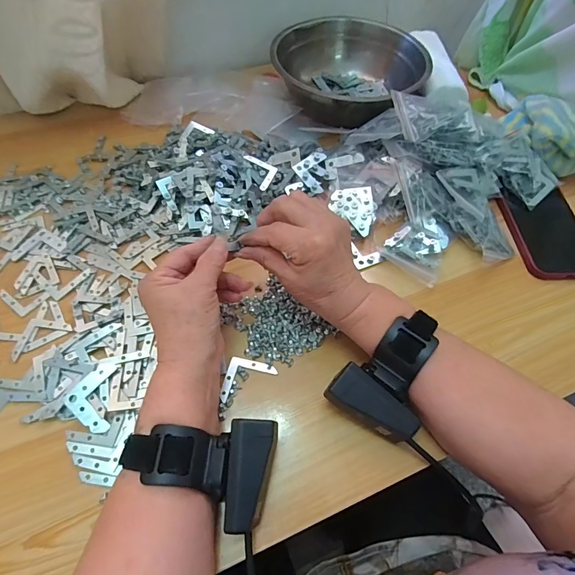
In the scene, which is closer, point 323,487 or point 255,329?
point 323,487

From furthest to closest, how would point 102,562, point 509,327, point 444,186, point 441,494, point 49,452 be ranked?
1. point 441,494
2. point 444,186
3. point 509,327
4. point 49,452
5. point 102,562

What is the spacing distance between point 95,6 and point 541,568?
23.21 inches

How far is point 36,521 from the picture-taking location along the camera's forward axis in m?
0.273

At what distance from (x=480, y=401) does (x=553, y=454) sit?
0.051 metres

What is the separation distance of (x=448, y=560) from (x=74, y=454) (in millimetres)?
366

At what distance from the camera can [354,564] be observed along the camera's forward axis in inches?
16.55

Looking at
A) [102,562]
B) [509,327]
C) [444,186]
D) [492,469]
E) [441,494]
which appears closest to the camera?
[102,562]

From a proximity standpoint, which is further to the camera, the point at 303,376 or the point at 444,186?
the point at 444,186

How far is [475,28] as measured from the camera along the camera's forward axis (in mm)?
565

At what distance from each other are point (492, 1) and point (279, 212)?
50.2cm

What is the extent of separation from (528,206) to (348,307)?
0.297 m

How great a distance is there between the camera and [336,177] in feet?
1.479

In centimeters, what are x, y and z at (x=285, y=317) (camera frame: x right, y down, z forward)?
(-0.2, 2.9, 35.3)

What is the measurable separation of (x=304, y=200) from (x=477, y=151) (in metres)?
0.244

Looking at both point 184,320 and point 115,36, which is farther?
point 115,36

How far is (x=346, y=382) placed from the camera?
0.288 metres

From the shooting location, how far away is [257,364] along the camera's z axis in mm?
331

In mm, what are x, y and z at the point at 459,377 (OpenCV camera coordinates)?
(125, 66, 271)

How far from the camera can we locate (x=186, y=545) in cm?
22.3

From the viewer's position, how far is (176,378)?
256 millimetres

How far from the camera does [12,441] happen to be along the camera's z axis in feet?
0.966

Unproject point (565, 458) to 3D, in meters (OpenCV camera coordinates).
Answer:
(0.179, 0.110, 0.239)
